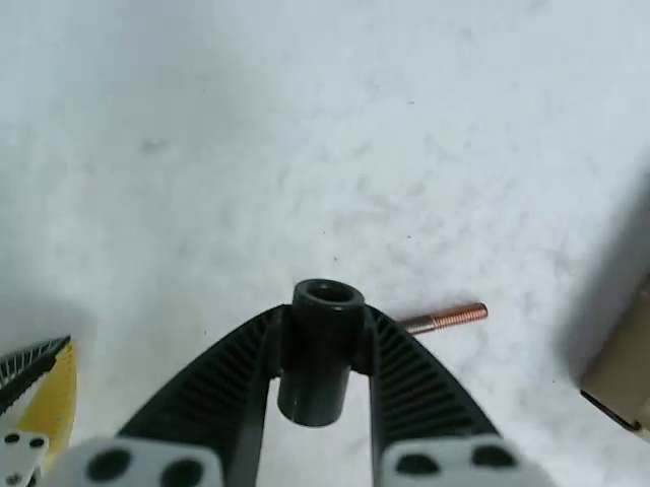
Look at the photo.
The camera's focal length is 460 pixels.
At what distance from the camera does the black sleeve seen at (322, 365) appear in centimetres? Use a full sentence.
Answer:
The camera depth at the black sleeve seen at (322, 365) is 12.3 centimeters.
What's the distance from my viewpoint to point (440, 133) in centimetres? Use a full sentence.
Answer:
Point (440, 133) sits 23.9 centimeters from the camera.
farther from camera: the copper bolt seen at (445, 319) than point (399, 359)?
Answer:
Yes.
Tell me the distance from the camera to point (497, 49). (in centimetres) Use a full sentence.
Answer:
Relative to the camera, point (497, 49) sits at a depth of 23.2 centimeters.
How much distance lies between the copper bolt seen at (445, 319) and the black sleeve seen at (322, 365), point to point in centimetres? Use a full sentence.
Answer:
Measured in 3D, the distance from the copper bolt seen at (445, 319) to the black sleeve seen at (322, 365) is 13.2 centimeters.
How far is point (440, 133) to the white table seen at (202, 121) in centimetres? Use a full sentence.
Answer:
The Euclidean distance from point (440, 133) to the white table seen at (202, 121) measures 12.7 centimeters.
How far away from the viewer does the white table seen at (202, 121) sit in centimetres? Use a full sentence.
Answer:
The camera depth at the white table seen at (202, 121) is 24.9 centimeters.
For this image, determine the depth of point (385, 137). (in centimetres) Use a full sentence.
Answer:
The distance between the lens and point (385, 137) is 24.1 centimeters.
